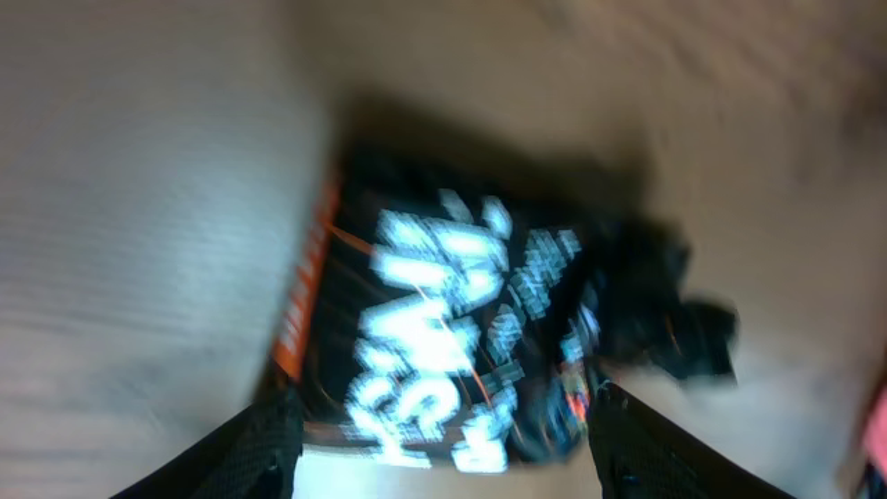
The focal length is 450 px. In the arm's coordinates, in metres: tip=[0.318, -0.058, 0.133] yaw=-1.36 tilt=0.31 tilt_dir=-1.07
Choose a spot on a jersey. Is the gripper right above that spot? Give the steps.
Jersey: pixel (485, 333)
Where the gripper would land: (371, 247)
Offset right in the picture ≈ 0.049 m
Offset up in the picture ≈ -0.044 m
Picture right, in the arm's axes = (cos(yaw), sin(yaw)) = (cos(-1.36), sin(-1.36)) = (0.209, -0.978)
Picture up, in the arm's axes = (-sin(yaw), cos(yaw)) = (0.978, 0.209)
Move = offset right × picture right + offset up × picture up = 0.049 × (0.209, -0.978) + (-0.044) × (0.978, 0.209) = (-0.033, -0.057) m
New position = tip + move = (0.318, -0.058) + (-0.033, -0.057) = (0.285, -0.115) m
Distance to move = √((-0.033)² + (-0.057)²) = 0.066 m
Lined up (within 0.02 m)? 0.066 ≥ 0.02, so no
